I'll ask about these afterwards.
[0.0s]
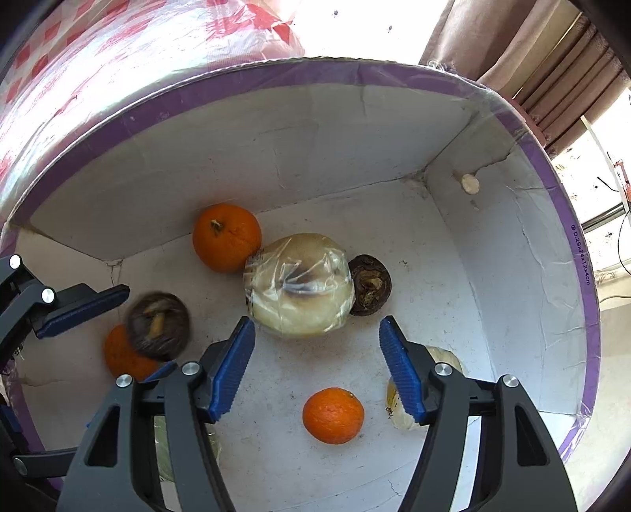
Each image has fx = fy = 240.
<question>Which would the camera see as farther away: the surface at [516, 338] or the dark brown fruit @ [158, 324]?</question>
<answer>The surface at [516, 338].</answer>
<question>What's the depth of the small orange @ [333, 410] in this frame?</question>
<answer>About 11.4 cm.</answer>
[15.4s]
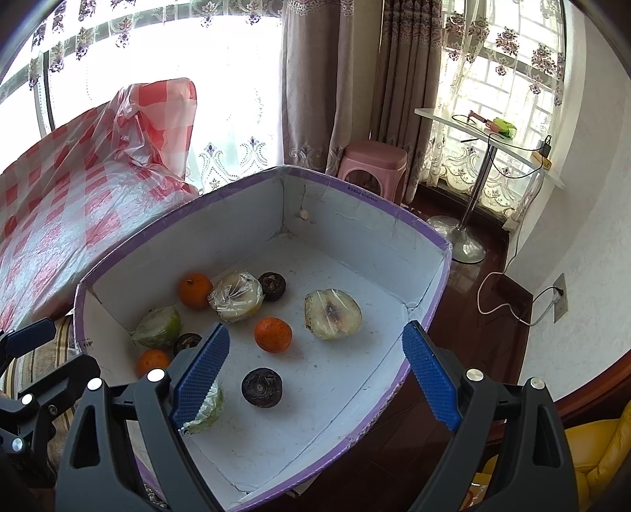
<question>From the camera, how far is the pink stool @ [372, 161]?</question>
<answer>About 97.7 cm.</answer>
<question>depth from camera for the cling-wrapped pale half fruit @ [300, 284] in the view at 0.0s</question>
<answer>About 13.1 cm.</answer>
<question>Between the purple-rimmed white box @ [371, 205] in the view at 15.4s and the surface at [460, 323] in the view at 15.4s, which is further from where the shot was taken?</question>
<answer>The surface at [460, 323] in the view at 15.4s.</answer>
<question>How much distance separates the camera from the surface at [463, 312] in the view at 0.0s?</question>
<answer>About 17.4 cm.</answer>
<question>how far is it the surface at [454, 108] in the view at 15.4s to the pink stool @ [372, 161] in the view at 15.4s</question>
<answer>About 88.1 cm.</answer>
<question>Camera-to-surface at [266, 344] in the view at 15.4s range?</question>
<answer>About 22.8 cm.</answer>
